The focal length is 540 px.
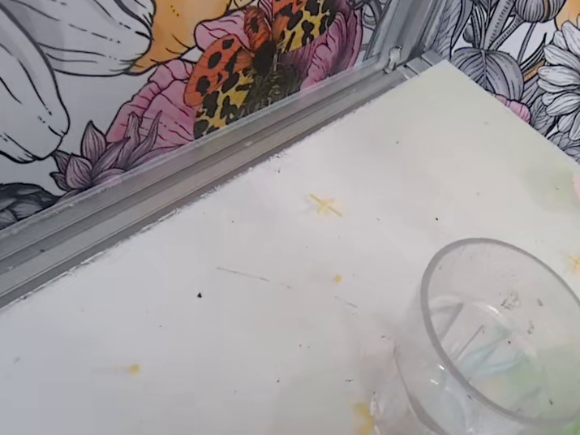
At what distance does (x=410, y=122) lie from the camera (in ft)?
1.437

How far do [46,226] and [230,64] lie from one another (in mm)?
153

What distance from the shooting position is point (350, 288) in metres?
0.315

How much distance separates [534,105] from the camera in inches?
20.16

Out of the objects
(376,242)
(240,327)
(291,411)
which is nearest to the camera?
(291,411)

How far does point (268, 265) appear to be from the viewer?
313 millimetres

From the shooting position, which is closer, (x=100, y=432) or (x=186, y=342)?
(x=100, y=432)

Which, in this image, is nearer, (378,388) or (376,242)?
(378,388)

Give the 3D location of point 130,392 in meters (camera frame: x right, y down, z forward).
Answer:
(-0.066, 0.072, 0.254)

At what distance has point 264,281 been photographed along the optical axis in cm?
30.6

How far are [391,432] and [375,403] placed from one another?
0.021 m

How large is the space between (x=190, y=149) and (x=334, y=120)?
10.4 centimetres

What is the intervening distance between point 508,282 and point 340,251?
114 mm

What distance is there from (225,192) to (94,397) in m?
0.132

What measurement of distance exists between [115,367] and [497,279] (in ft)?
0.577

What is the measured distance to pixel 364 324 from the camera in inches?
11.85

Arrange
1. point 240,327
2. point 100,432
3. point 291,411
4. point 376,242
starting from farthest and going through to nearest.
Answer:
1. point 376,242
2. point 240,327
3. point 291,411
4. point 100,432

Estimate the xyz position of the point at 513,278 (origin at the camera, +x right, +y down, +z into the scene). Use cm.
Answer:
(10.5, 2.7, 24.0)

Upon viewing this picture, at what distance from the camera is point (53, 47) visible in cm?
29.8

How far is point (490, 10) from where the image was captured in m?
0.509

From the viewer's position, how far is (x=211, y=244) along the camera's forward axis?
0.315 m

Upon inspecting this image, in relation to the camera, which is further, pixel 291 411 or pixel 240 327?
pixel 240 327

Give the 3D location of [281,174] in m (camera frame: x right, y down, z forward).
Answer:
(-0.002, -0.025, 0.362)
